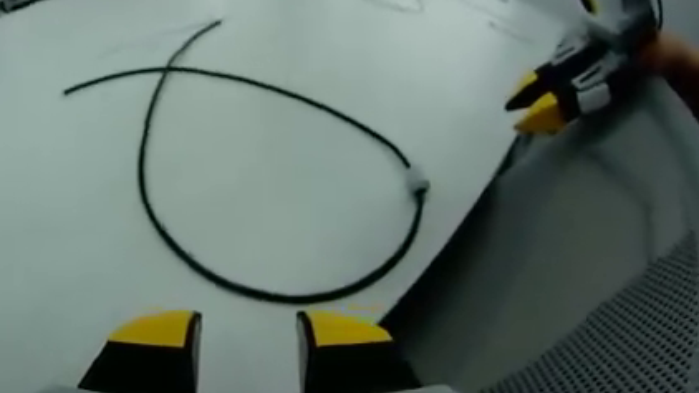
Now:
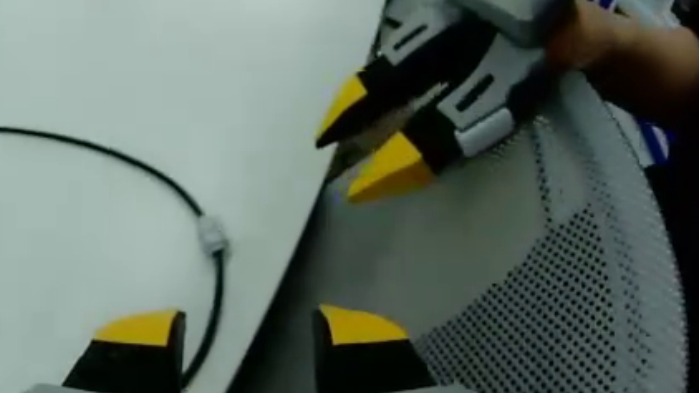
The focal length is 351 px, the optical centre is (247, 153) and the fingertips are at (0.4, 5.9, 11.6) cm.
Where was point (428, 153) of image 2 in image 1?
[561, 103]
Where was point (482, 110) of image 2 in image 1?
[592, 82]
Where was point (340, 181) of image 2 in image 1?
[508, 172]
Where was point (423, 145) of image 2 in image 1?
[559, 98]
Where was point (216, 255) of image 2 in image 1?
[418, 193]
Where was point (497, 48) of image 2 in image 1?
[607, 56]
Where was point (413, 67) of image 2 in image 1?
[563, 67]
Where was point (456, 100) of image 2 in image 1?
[580, 78]
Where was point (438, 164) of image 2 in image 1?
[568, 116]
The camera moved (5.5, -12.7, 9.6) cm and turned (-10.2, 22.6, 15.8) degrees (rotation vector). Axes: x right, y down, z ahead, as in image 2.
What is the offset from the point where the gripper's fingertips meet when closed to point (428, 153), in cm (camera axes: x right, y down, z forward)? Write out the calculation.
Same point in image 1: (561, 103)
Lens distortion: too large to triangulate
Depth by eye ≈ 15.3 cm
Right of the camera ≈ 8.7 cm
Down from the camera ≈ 0.0 cm
Offset = (right, down, depth) − fingertips = (8.7, 0.0, 15.3) − (0.4, 5.9, 11.6) = (8.3, -5.9, 3.7) cm
Between the fingers? no
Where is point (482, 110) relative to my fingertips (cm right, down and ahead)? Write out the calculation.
Same point in image 1: (592, 82)
Lens distortion: too large to triangulate
Depth by eye ≈ 13.6 cm
Right of the camera ≈ 10.9 cm
Down from the camera ≈ -2.0 cm
Offset = (right, down, depth) − fingertips = (10.9, -2.0, 13.6) − (0.4, 5.9, 11.6) = (10.5, -7.9, 2.0) cm
Between the fingers? no
